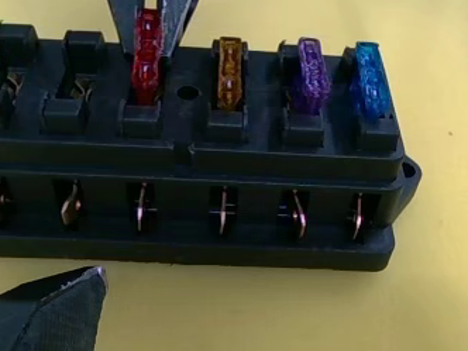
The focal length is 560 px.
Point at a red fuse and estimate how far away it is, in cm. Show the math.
Location: (145, 58)
Edge pixels: (145, 103), (148, 9)
Apparent size = sqrt((148 - 145)**2 + (103 - 9)**2) = 94 px
True size ~ 1.9 cm
Distance from the camera = focal length * true size / apparent size = 560 * 1.9 / 94 = 11.3 cm
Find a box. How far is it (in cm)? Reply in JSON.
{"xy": [182, 172], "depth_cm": 11.4}
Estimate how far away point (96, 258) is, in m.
0.124
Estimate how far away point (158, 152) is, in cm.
11.1
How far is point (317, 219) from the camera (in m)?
0.123
